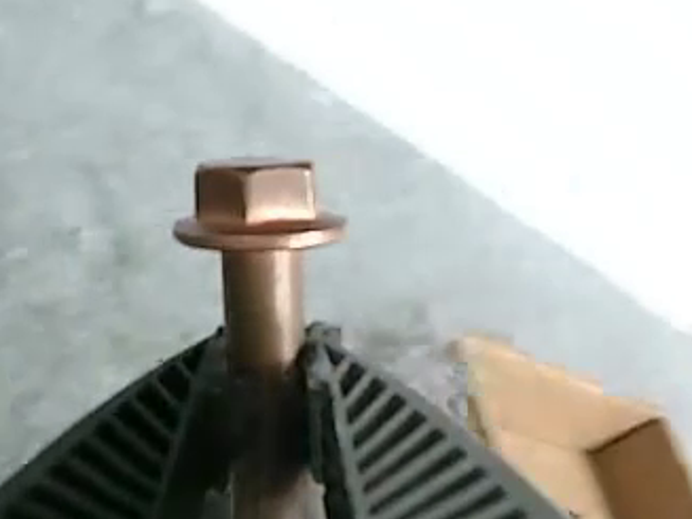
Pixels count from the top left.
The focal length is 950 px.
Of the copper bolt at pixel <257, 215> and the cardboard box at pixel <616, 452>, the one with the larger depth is the cardboard box.
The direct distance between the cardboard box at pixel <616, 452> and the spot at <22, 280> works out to 30.0cm.
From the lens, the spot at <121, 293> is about 29.3cm away.
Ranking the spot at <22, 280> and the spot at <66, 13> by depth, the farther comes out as the spot at <66, 13>.
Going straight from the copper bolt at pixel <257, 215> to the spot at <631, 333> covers 55.0cm.
